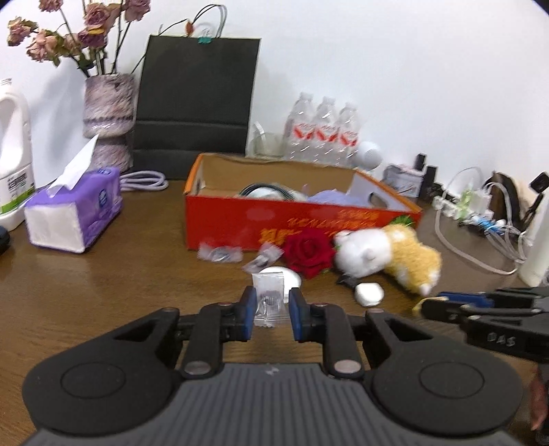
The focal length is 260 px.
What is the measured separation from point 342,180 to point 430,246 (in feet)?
0.762

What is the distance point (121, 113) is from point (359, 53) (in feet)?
2.059

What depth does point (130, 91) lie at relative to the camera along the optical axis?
45.8cm

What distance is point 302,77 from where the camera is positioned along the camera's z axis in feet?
1.901

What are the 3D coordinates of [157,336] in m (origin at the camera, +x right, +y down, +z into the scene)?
(-0.037, 0.035, 0.072)

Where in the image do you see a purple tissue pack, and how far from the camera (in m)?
(76, 220), 0.226 m

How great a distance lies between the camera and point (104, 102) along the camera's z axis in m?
0.414

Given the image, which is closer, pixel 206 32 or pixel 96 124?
pixel 96 124

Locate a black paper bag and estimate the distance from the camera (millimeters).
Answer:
(196, 100), 470 millimeters

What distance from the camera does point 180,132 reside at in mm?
491

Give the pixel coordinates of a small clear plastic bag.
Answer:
[270,298]

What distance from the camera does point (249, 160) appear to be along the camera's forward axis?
47.8cm

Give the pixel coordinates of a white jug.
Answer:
(12, 158)

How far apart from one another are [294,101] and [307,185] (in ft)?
0.848

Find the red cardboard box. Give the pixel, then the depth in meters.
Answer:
[275,223], 0.296 meters

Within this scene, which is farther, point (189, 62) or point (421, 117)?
point (421, 117)

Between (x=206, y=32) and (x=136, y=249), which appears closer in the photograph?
(x=136, y=249)

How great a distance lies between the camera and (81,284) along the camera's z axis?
0.205m

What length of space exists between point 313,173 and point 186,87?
1.065 ft

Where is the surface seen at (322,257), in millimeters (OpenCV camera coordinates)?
(54, 30, 277)

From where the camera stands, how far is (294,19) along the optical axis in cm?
49.5

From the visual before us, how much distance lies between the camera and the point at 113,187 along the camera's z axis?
1.029ft
